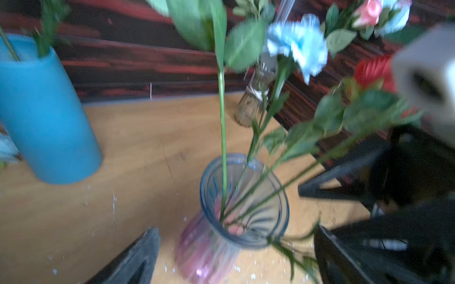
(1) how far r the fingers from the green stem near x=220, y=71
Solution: 12.7 cm.
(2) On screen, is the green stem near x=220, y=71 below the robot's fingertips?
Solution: No.
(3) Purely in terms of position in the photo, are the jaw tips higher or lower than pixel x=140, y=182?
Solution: Lower.
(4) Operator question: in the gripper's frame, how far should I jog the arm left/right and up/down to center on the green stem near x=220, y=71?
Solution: 1.2 cm left, 7.7 cm up.
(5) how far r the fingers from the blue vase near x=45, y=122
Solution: 29.2 cm.
